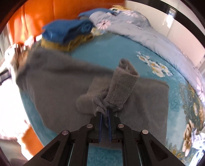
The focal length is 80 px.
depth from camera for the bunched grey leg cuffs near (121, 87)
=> Approx. 12.6 cm
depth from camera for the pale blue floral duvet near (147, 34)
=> Approx. 44.3 cm
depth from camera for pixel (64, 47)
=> Approx. 28.0 cm
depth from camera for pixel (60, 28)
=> Approx. 21.7 cm
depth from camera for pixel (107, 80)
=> Approx. 18.9 cm
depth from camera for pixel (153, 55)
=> Approx. 37.1 cm
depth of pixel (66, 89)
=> Approx. 17.9 cm
